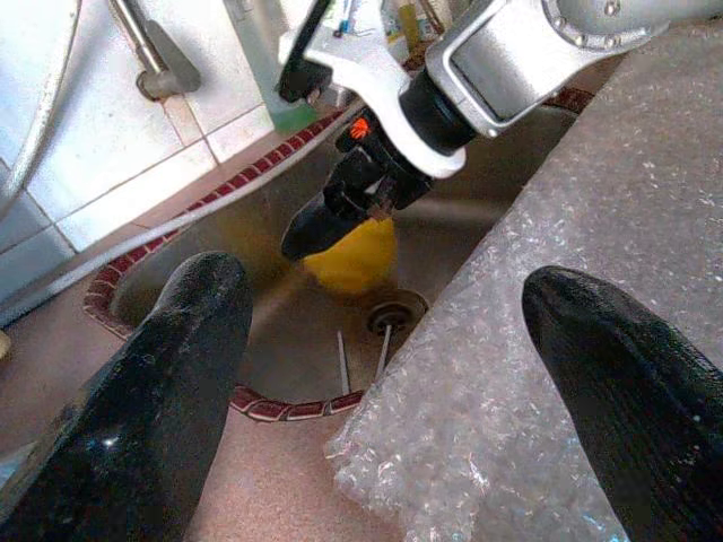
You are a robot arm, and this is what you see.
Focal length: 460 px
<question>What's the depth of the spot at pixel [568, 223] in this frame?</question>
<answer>21.2 centimeters.</answer>
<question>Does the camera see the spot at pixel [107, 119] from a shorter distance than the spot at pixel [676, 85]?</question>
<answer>No.</answer>
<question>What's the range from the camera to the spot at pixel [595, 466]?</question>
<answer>7.7 centimeters.</answer>
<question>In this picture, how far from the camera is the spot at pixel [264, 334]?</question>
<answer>48.8 centimeters.</answer>
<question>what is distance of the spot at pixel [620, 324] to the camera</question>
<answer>7.4 centimeters.</answer>
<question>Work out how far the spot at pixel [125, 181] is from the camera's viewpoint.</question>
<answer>46.6 centimeters.</answer>
